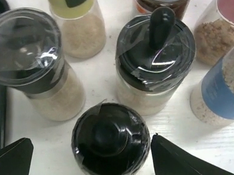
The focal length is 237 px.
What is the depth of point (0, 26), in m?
0.17
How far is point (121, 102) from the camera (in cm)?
28.7
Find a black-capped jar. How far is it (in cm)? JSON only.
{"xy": [111, 140], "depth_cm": 14.8}
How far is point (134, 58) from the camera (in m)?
0.18
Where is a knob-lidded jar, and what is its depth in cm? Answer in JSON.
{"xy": [155, 43], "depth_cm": 17.3}
